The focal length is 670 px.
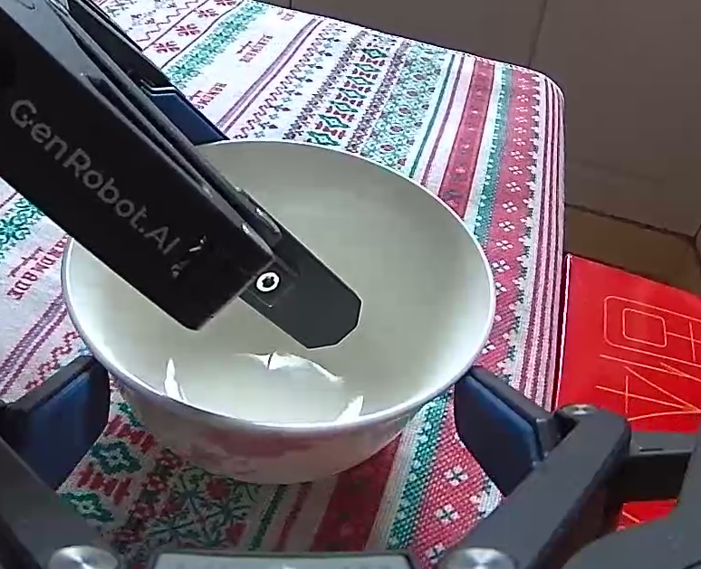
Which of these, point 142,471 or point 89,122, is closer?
point 89,122

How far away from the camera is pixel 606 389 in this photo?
24.3 cm

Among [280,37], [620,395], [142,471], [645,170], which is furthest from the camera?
[645,170]

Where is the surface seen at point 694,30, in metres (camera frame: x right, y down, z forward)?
(0.509, -0.351, 0.839)

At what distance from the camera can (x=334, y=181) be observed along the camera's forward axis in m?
0.192

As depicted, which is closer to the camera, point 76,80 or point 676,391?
point 76,80

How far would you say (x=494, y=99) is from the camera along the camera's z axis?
0.379 m

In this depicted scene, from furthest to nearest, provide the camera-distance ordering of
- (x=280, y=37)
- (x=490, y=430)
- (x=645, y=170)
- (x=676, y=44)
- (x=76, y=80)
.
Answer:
(x=645, y=170), (x=676, y=44), (x=280, y=37), (x=490, y=430), (x=76, y=80)

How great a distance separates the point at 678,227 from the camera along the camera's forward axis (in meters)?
1.060

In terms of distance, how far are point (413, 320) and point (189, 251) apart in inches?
3.50

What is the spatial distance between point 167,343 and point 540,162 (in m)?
0.233

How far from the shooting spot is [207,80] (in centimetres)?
35.0

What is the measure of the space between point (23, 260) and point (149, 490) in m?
0.110

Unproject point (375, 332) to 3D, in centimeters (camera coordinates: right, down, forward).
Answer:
(0.7, 1.3, 18.5)

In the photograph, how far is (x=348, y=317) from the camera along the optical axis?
15.3 centimetres

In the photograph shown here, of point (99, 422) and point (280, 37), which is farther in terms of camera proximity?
point (280, 37)

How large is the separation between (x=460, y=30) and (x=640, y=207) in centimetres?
42.4

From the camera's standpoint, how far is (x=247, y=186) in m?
0.190

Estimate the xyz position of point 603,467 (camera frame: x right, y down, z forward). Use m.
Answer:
(0.034, 0.025, 0.084)

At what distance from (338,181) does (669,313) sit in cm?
17.5

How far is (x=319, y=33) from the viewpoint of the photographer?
409 mm

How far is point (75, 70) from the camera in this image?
0.279ft

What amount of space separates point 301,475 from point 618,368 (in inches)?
6.23
